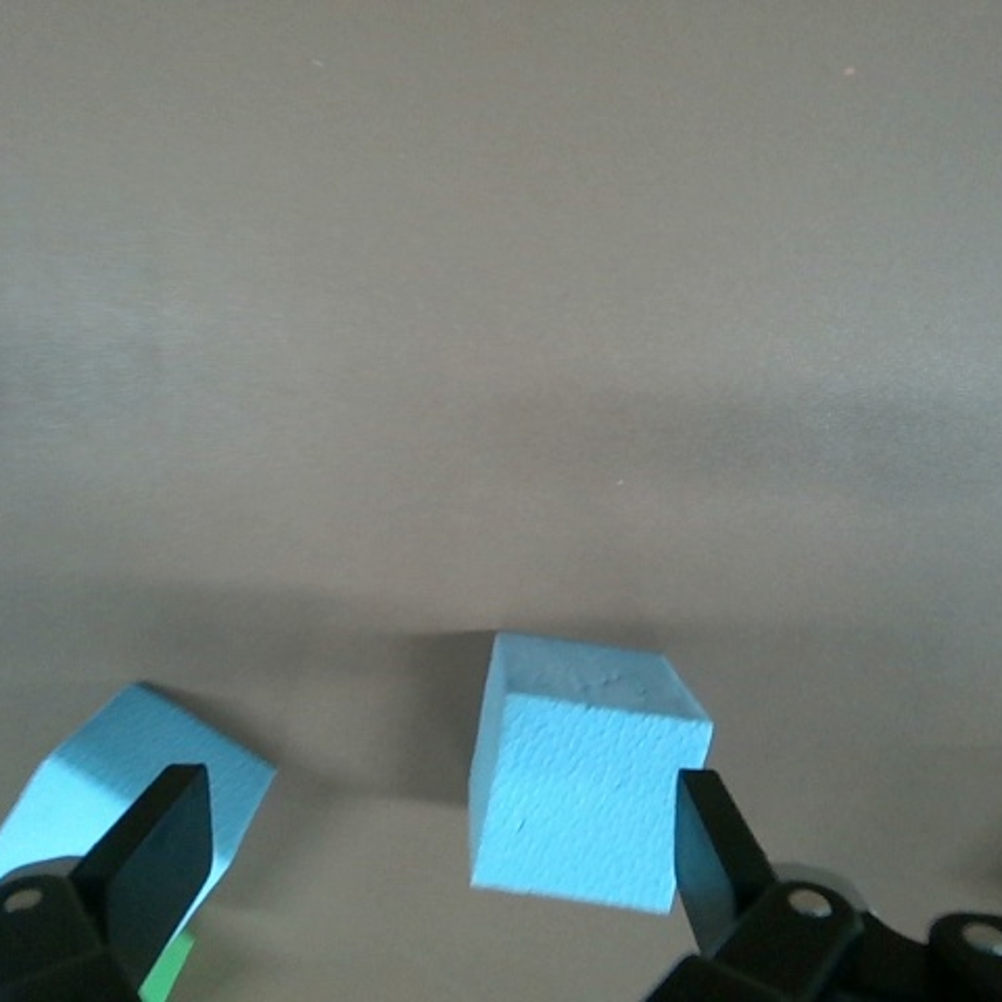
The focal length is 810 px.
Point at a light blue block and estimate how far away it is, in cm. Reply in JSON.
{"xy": [591, 729], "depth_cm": 22.6}
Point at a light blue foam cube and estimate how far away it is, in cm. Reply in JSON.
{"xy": [90, 781], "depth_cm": 22.8}
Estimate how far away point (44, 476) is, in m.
0.271
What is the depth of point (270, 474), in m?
0.273
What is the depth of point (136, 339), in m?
0.265
